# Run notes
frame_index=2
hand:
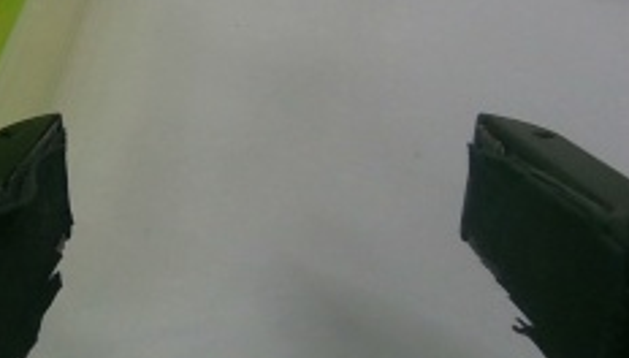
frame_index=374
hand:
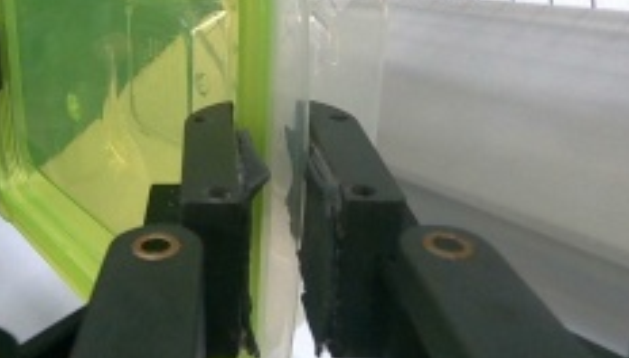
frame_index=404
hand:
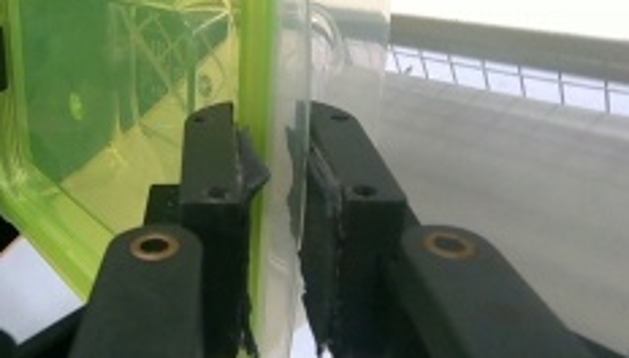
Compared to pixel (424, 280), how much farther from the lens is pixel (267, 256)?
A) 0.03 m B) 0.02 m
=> A) 0.03 m
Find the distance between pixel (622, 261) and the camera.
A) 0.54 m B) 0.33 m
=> B) 0.33 m
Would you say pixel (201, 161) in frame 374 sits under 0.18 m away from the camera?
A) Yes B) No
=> A) Yes
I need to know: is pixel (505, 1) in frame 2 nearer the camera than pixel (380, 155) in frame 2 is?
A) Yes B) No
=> B) No
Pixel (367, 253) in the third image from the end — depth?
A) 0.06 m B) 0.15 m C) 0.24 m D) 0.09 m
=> B) 0.15 m
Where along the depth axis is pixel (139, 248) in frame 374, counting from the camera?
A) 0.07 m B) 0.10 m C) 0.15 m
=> A) 0.07 m
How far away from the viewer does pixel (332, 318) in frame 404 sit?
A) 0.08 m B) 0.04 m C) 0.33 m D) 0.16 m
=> A) 0.08 m
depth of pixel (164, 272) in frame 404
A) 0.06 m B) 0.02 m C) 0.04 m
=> A) 0.06 m
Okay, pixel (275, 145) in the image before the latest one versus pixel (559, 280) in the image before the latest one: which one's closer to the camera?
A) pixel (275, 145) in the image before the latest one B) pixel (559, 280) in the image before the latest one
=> A) pixel (275, 145) in the image before the latest one
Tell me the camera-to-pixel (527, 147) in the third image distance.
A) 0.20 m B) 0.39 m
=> B) 0.39 m
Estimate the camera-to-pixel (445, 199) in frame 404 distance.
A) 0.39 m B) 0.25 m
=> A) 0.39 m
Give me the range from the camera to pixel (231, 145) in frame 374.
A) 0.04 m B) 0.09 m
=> B) 0.09 m
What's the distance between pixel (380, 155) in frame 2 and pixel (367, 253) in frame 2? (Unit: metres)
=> 0.03 m
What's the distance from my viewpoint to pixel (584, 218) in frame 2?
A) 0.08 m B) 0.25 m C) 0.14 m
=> A) 0.08 m
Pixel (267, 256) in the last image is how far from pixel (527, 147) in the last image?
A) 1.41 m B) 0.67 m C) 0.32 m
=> C) 0.32 m
